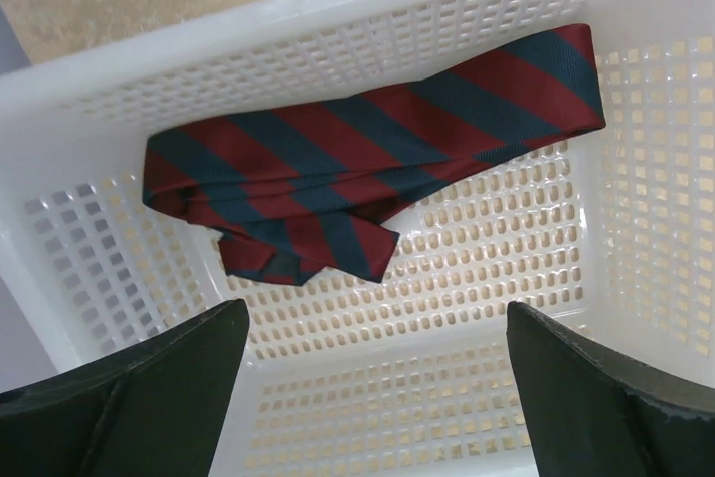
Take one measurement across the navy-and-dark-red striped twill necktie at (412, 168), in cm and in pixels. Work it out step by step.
Physical size ≈ 24.9 cm
Endpoints: (198, 224), (604, 119)
Size in the image = √((604 - 198)² + (224 - 119)²) = 419 px
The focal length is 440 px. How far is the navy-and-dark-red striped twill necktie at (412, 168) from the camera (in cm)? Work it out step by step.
Distance = focal length · physical size / size in the image = 440 · 24.9 / 419 = 26.1 cm
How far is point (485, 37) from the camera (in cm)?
21.8
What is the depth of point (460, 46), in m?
0.220
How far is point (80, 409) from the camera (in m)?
0.070
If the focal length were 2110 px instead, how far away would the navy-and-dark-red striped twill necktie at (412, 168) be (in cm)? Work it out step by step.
Distance = focal length · physical size / size in the image = 2110 · 24.9 / 419 = 125.4 cm
